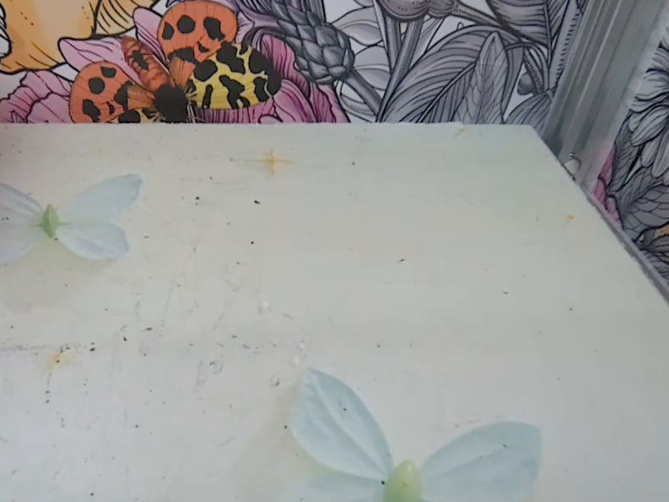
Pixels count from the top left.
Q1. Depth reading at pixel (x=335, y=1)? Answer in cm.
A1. ~41.5 cm

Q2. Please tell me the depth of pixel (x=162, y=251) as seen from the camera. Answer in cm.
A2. ~30.7 cm

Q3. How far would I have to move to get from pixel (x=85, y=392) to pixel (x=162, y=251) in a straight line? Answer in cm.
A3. ~9.6 cm

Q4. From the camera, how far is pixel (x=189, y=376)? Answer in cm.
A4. ~24.2 cm

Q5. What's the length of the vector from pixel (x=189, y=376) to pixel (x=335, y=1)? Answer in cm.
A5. ~27.7 cm

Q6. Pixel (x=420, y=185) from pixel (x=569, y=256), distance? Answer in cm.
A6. ~9.9 cm

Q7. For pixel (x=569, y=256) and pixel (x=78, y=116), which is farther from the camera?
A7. pixel (x=78, y=116)

